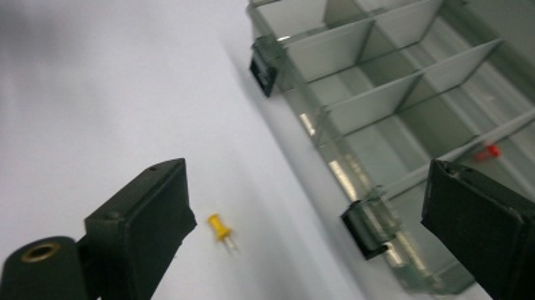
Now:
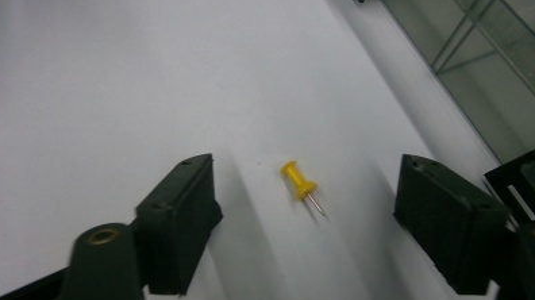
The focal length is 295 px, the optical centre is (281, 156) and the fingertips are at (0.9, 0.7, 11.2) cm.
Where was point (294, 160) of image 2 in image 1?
[217, 212]
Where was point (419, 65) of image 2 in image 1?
[306, 142]
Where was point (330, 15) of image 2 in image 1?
[247, 105]
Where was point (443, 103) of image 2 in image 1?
[322, 168]
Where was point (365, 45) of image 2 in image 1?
[270, 128]
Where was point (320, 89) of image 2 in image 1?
[238, 161]
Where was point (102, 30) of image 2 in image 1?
[76, 113]
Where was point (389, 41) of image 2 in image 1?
[288, 124]
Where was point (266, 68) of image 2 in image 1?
[200, 145]
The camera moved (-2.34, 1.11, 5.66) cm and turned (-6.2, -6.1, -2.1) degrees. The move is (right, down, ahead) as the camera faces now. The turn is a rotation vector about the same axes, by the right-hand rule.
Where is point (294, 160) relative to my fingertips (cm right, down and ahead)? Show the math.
Same point in image 1: (217, 212)
Lens distortion: small
Corrected for the turn = (217, 212) rotated by (6.2, 6.1, 2.1) degrees = (249, 177)
Shift in x = 249 - 294 = -45 px
Pixels from centre = 249 - 281 = -32 px
Depth = (focal length · move right - pixels from centre · move ahead) / shift = (295 · (-2.34) - (-32) · 5.66) / (-45) = (-690.3 - (-181.12)) / (-45) = -509.18 / (-45) = 11.3 cm
Right of the camera = (x - centre x) · depth / focal length = (294 - 281) · 11.3 / 295 = 0.5 cm
Down from the camera = (y - centre y) · depth / focal length = (160 - 156) · 11.3 / 295 = 0.2 cm
From the fingertips = (right, down, depth) - fingertips = (0.5, 0.2, 11.3) - (0.9, 0.7, 11.2) = (-0.4, -0.5, 0.1) cm
Between the fingers? yes
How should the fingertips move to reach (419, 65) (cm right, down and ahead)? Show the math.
Same point in image 1: (306, 142)
Lens distortion: small
Corrected for the turn = (306, 142) rotated by (6.2, 6.1, 2.1) degrees = (340, 111)
Shift in x = 340 - 419 = -79 px
Pixels from centre = 340 - 281 = 59 px
Depth = (focal length · move right - pixels from centre · move ahead) / shift = (295 · (-2.34) - 59 · 5.66) / (-79) = (-690.3 - 333.94) / (-79) = -1024.24 / (-79) = 13.0 cm
Right of the camera = (x - centre x) · depth / focal length = (419 - 281) · 13.0 / 295 = 6.1 cm
Down from the camera = (y - centre y) · depth / focal length = (65 - 156) · 13.0 / 295 = -4.0 cm
From the fingertips = (right, down, depth) - fingertips = (6.1, -4.0, 13.0) - (0.9, 0.7, 11.2) = (5.2, -4.7, 1.8) cm
Between the fingers? no
